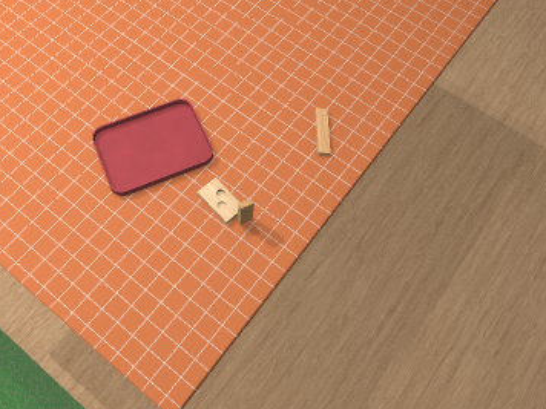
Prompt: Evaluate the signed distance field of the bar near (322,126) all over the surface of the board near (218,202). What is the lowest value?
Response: ~17.8 centimetres

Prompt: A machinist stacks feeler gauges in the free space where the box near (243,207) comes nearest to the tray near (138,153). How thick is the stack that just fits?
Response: ~12.4 centimetres

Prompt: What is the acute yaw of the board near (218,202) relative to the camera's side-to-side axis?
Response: ~46°

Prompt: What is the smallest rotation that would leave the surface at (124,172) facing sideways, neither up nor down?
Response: ~90°

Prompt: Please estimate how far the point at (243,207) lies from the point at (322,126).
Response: ~25.9 centimetres

